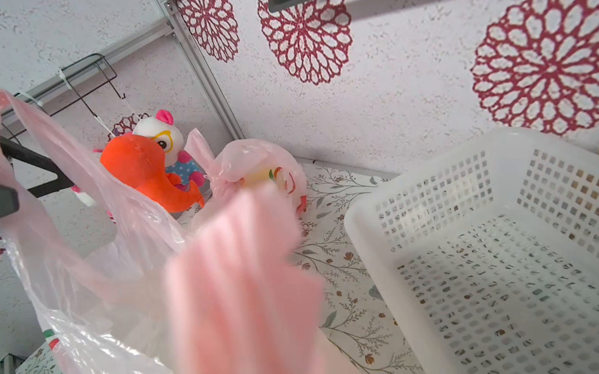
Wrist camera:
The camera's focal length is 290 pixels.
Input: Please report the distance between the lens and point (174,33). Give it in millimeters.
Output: 759 mm
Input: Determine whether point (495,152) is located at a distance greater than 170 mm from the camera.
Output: Yes
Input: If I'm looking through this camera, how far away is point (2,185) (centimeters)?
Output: 21.7 cm
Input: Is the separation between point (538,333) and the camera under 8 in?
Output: No
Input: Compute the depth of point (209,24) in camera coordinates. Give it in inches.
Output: 27.5 in
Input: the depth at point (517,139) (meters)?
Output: 0.390 m
